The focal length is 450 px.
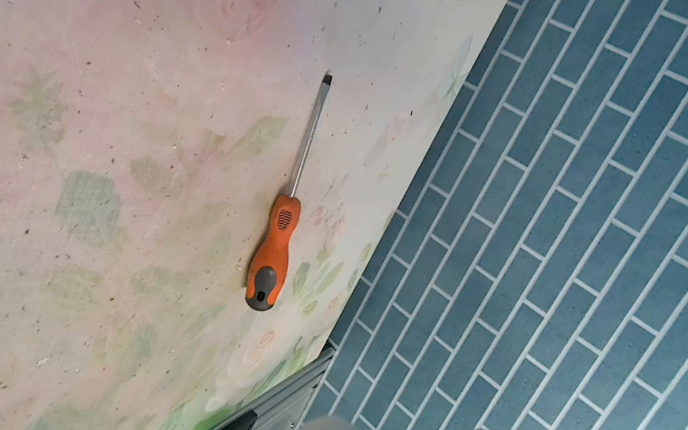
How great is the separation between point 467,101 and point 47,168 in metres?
0.590

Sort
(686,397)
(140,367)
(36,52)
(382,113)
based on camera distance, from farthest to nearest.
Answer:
(686,397) > (382,113) > (140,367) > (36,52)

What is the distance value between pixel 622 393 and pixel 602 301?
4.49 inches

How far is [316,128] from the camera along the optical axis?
1.190ft

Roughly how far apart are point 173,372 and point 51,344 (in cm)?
14.2

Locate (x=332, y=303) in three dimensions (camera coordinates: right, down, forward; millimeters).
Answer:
(-14, 118, 662)

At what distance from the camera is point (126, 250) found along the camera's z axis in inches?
11.11

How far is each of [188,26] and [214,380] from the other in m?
0.348

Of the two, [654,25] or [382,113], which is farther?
[654,25]

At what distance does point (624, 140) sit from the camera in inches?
23.15

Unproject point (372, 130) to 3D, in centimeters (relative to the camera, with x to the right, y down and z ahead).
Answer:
(3.0, -8.2, 46.6)

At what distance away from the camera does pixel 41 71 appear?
190mm

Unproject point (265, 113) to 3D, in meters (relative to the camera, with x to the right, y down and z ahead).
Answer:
(-0.054, -0.065, 0.316)

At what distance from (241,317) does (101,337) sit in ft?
0.509

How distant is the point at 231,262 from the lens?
1.259ft

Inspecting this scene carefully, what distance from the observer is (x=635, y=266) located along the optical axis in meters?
0.586

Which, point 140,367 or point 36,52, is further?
point 140,367

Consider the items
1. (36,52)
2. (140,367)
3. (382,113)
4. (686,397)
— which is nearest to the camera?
(36,52)

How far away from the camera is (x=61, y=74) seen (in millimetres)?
196

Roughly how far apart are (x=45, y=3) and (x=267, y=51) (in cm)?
12.7

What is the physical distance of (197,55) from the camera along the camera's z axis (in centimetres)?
24.5

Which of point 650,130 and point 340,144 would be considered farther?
point 650,130

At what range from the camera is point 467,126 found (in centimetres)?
68.8
